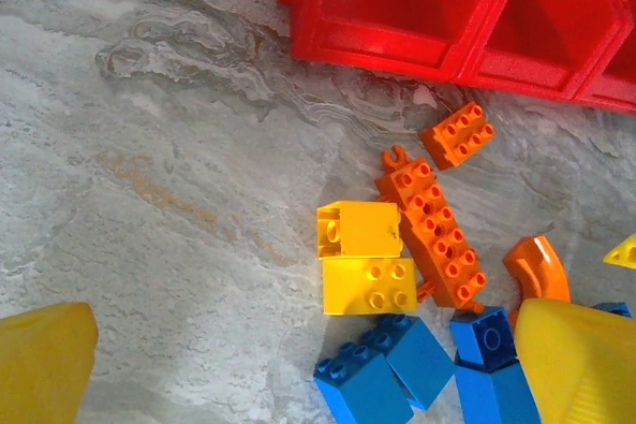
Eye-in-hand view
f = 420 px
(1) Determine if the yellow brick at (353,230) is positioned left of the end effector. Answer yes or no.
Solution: No.
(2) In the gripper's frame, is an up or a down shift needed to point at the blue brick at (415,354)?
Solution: To aim directly at the blue brick at (415,354), the end effector must shift, in its own frame, down.
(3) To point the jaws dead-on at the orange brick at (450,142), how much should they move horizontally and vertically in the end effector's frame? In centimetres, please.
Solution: To center the orange brick at (450,142) on the tool axis, the gripper moves 10.5 centimetres right and 4.1 centimetres down.
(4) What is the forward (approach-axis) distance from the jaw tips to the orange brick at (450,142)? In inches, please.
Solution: 8.2 inches forward.
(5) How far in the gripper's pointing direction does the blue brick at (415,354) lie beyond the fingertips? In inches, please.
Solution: The blue brick at (415,354) is 3.8 inches ahead.
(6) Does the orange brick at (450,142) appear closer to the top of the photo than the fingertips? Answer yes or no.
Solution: Yes.
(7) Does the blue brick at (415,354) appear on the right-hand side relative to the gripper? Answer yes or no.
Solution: Yes.
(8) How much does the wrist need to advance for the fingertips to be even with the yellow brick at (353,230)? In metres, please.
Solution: The yellow brick at (353,230): 0.129 metres.
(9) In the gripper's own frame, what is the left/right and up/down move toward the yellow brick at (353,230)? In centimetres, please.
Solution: Aligning the claw with the yellow brick at (353,230) in gripper coordinates takes 2.8 centimetres right and 6.2 centimetres down.
